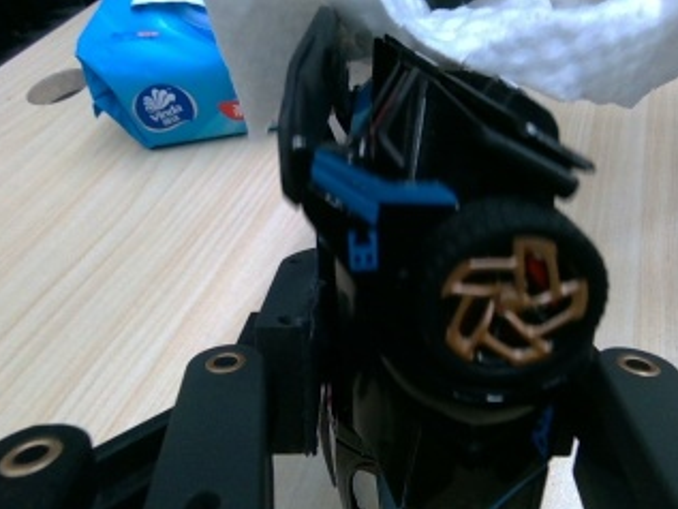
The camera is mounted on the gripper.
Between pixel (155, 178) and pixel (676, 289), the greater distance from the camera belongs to pixel (155, 178).
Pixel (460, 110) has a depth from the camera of 7 centimeters.
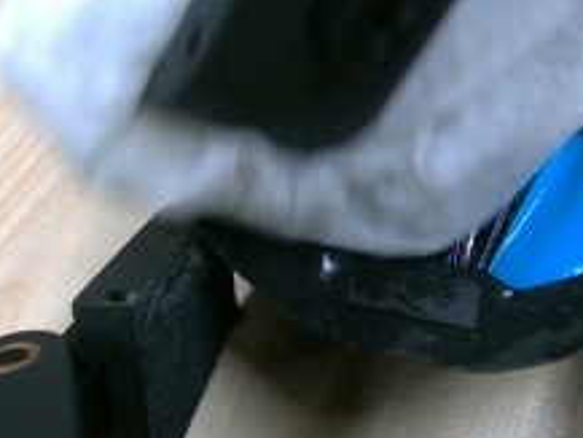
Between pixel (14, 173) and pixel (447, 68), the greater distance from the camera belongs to pixel (14, 173).
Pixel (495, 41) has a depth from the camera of 6 centimeters.
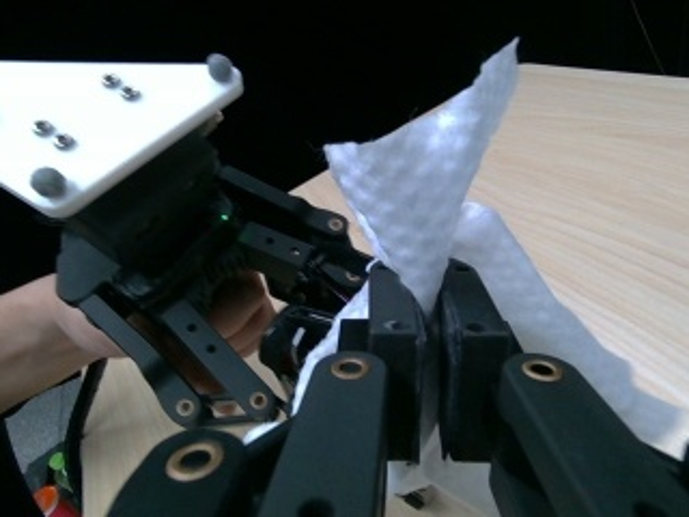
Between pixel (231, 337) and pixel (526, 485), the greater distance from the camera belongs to pixel (231, 337).
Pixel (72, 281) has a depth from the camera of 16 centimeters.
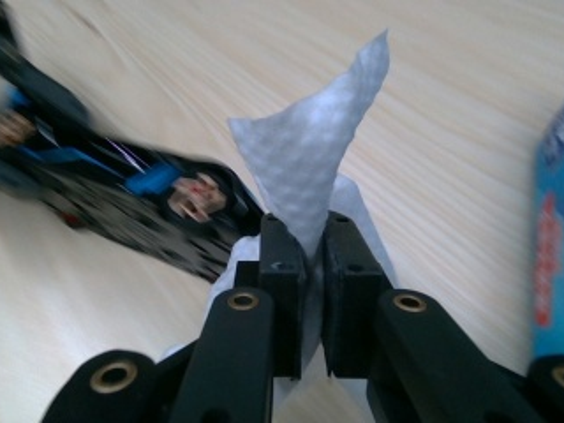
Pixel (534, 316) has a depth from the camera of 15 centimeters.
